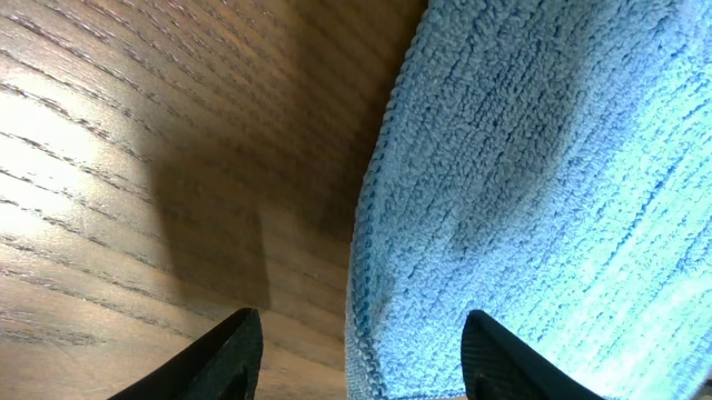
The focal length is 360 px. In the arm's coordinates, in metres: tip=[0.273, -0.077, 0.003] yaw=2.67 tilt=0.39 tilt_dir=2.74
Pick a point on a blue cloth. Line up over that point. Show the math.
Blue cloth: at (535, 211)
Spot straight below the gripper: (335, 292)
Error right in the picture: about 0.070 m
Error up in the picture: about 0.017 m
Picture right, in the arm's axes = (cos(yaw), sin(yaw)) = (cos(2.67), sin(2.67)) = (-0.891, 0.454)
Picture up, in the arm's axes = (-sin(yaw), cos(yaw)) = (-0.454, -0.891)
Move = error right * picture right + error up * picture up = 0.070 * (-0.891, 0.454) + 0.017 * (-0.454, -0.891) = (-0.070, 0.017) m
Target = tip + move = (0.273, -0.077) + (-0.070, 0.017) = (0.203, -0.060) m
Distance to move = sqrt((-0.070)^2 + 0.017^2) = 0.072 m
Already lined up (within 0.02 m)? 0.072 >= 0.02, so no
